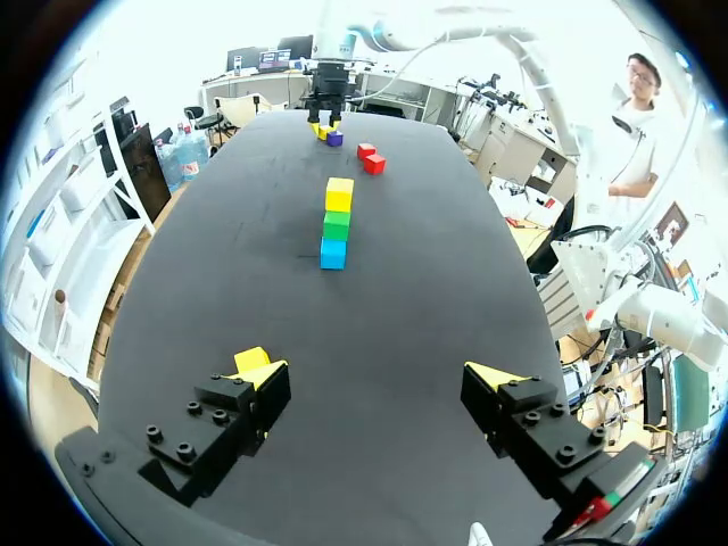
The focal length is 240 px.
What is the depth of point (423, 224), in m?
0.391
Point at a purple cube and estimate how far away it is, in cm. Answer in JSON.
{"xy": [334, 139], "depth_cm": 49.6}
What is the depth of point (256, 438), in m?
0.067
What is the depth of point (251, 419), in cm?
6.7
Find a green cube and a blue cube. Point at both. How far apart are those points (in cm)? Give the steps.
Green cube: at (337, 222), depth ≈ 27.7 cm
Blue cube: at (332, 249), depth ≈ 29.0 cm
Difference in the image plane ≈ 3.2 cm
Depth difference = 29.0 − 27.7 = 1.3 cm
Total distance = √(difference in the image plane² + depth difference²) = √(3.2² + 1.3²) = 3.5 cm
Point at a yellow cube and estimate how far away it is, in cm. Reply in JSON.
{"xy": [339, 188], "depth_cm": 26.7}
